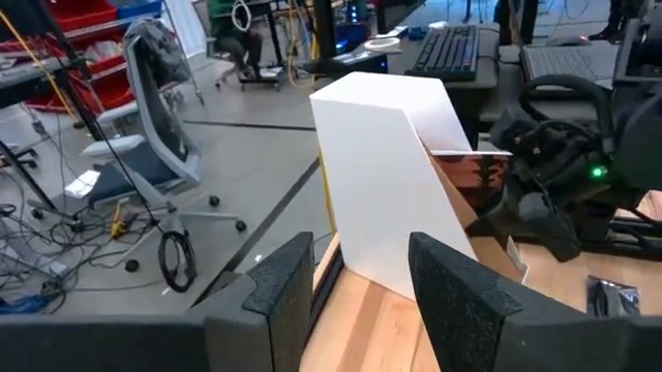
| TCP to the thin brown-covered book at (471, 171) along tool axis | 253 mm. |
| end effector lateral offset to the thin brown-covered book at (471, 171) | Right: 139 mm. |
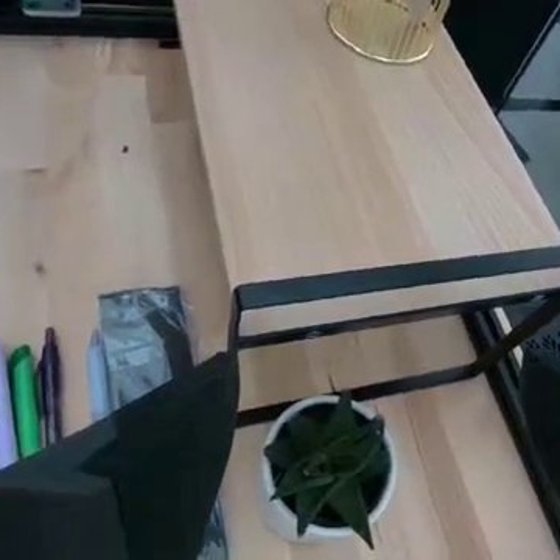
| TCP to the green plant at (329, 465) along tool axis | 118 mm. |
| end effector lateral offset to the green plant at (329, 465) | Left: 12 mm. |
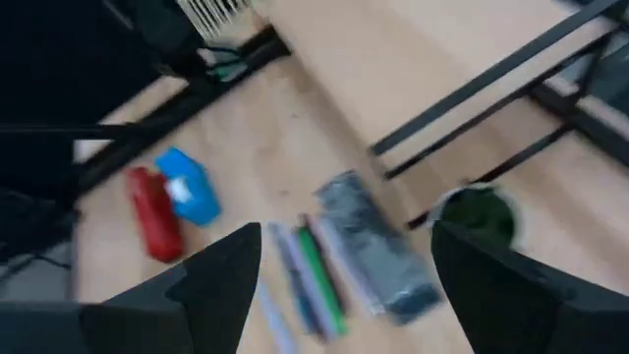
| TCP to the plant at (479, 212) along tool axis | 148 mm. |
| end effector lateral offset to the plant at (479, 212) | Right: 128 mm. |
